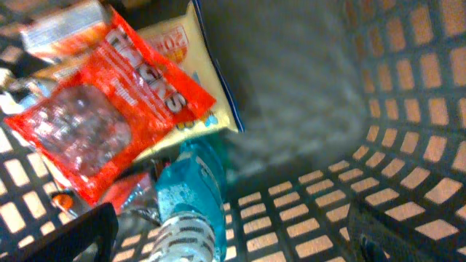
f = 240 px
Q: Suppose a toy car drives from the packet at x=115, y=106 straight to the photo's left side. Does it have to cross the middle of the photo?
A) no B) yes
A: A)
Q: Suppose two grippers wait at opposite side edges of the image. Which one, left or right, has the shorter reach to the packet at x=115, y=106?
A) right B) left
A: B)
